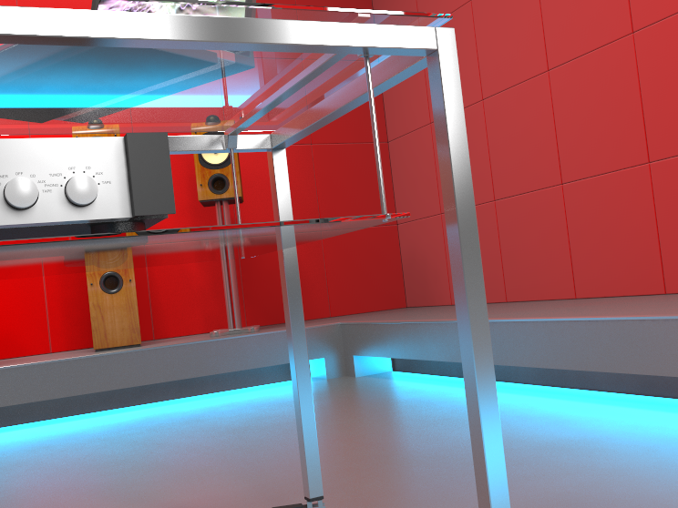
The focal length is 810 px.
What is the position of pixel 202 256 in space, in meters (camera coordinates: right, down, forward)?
(-0.19, 0.00, 1.13)

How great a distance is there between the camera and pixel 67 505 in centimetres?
179

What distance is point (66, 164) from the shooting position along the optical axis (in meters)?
0.73

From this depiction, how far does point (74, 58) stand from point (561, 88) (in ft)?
9.45

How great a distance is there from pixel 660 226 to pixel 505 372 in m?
0.80

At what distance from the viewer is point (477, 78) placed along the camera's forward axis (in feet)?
13.0

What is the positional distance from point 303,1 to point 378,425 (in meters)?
3.09

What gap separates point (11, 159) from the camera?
0.72 meters

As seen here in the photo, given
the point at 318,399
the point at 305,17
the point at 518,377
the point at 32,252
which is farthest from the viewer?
the point at 318,399

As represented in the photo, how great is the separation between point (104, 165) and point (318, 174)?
3923mm

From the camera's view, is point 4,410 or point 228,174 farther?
point 228,174

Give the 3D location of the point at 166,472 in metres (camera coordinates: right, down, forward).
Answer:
(-0.43, 0.55, 2.02)

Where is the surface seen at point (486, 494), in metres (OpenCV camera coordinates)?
(0.15, 0.25, 0.84)

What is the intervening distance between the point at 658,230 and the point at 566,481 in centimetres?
176

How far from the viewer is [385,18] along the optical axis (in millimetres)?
847

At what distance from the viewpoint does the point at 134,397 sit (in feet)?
11.6

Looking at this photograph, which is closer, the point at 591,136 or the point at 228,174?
the point at 591,136

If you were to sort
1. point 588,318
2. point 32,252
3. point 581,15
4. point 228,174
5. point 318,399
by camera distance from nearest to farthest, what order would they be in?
point 32,252, point 588,318, point 318,399, point 581,15, point 228,174

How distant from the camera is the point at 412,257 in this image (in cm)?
471

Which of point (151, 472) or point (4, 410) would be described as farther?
point (4, 410)

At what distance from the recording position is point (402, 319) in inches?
135

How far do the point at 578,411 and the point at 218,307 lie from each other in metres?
2.51

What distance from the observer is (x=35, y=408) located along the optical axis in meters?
3.38
